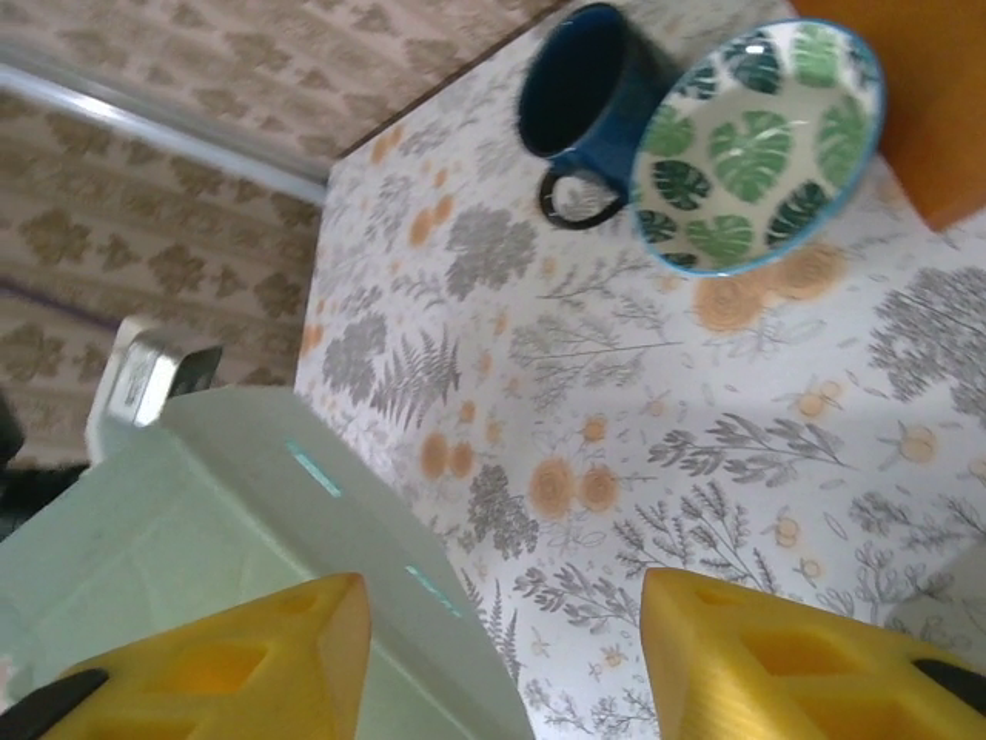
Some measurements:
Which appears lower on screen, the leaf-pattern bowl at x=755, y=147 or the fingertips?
The fingertips
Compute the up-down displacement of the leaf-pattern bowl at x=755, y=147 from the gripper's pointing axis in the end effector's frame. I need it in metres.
up: 0.044
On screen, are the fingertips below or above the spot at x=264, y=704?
Above
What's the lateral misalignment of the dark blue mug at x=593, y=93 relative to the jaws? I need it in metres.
right: 0.063
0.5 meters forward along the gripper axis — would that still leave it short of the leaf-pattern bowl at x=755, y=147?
No
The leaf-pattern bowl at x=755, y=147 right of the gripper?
Yes
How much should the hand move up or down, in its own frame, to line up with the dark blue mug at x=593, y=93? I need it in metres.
up: 0.070
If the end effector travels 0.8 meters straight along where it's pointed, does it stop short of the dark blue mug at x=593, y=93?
No
